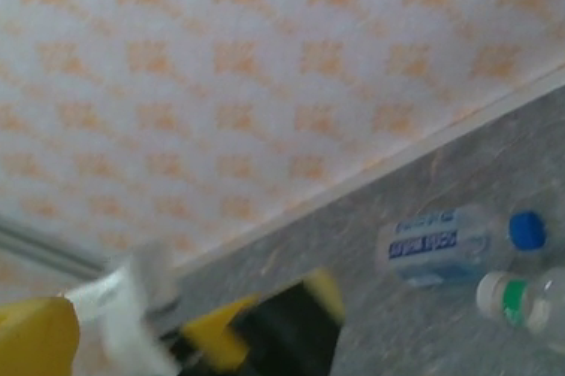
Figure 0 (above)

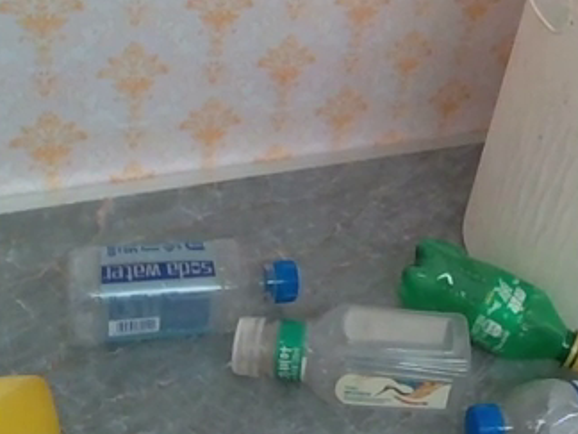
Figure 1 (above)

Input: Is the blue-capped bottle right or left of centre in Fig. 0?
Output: Right
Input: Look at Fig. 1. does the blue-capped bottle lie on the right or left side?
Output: Left
